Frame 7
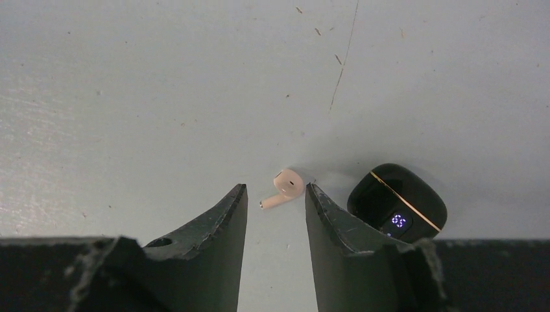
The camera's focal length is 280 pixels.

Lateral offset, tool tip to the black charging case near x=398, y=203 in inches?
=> right: 2.6 in
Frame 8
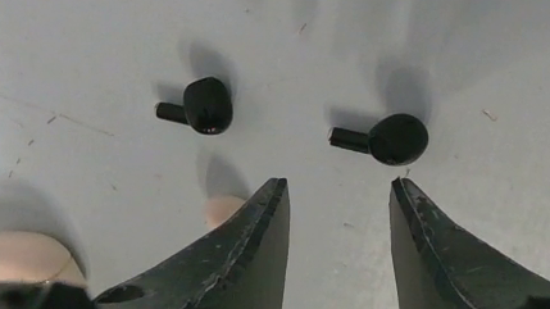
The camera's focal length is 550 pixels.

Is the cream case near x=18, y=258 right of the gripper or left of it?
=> left
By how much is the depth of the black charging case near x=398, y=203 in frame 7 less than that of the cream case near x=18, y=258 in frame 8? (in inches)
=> 3.2 in
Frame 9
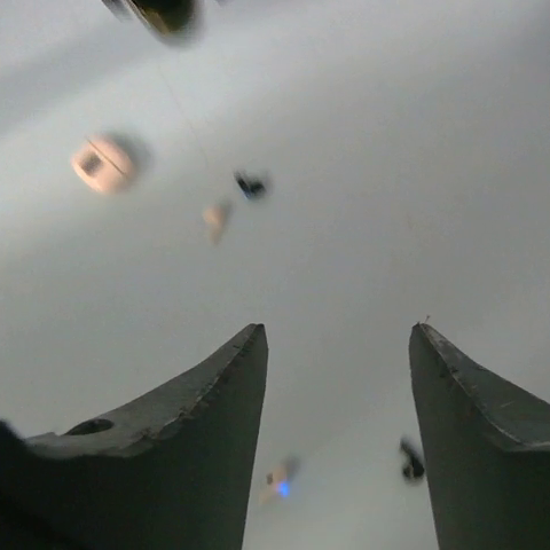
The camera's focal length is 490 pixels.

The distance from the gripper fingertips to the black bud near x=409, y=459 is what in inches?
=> 10.7 in
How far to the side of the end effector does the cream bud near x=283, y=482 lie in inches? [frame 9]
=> left: 1.7 in
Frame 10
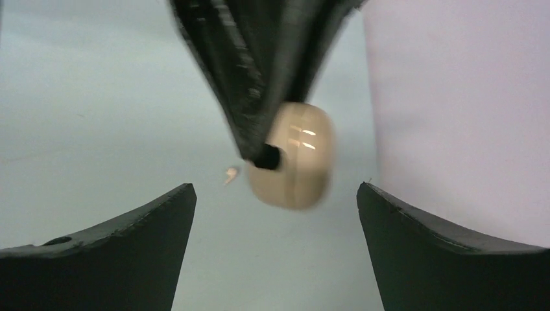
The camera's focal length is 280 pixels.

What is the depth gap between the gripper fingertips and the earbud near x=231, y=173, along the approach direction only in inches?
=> 7.6 in
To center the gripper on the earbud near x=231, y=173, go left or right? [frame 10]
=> left
